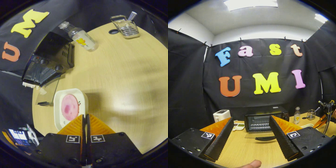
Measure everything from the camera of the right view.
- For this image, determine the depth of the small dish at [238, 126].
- It's roughly 57.7cm from the lens.
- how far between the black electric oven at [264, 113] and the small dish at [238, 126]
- 31.2cm or so.
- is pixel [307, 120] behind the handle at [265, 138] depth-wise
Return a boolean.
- True
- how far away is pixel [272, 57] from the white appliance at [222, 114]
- Just about 99.6cm.
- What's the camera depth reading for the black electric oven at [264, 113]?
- Looks like 47.7cm.
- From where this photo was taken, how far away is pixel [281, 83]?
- Depth: 85.4cm.
